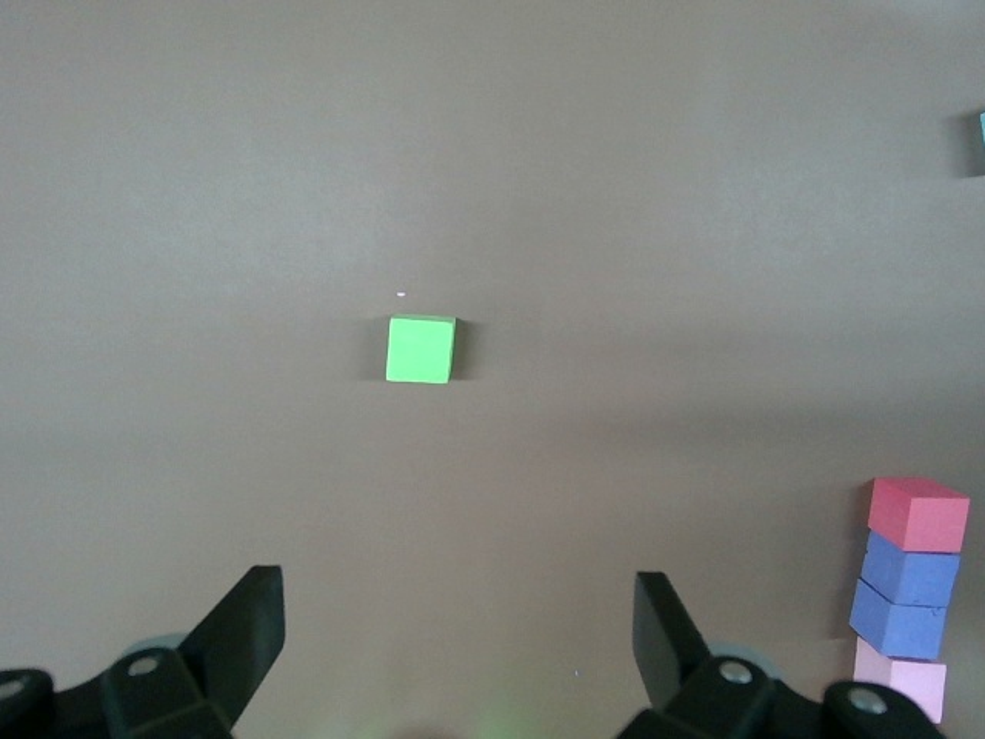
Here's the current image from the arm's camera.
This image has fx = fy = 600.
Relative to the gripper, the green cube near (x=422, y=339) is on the left.
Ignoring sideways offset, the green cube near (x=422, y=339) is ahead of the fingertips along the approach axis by 41.2 centimetres.
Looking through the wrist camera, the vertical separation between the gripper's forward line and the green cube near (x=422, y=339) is 6.1 centimetres up.
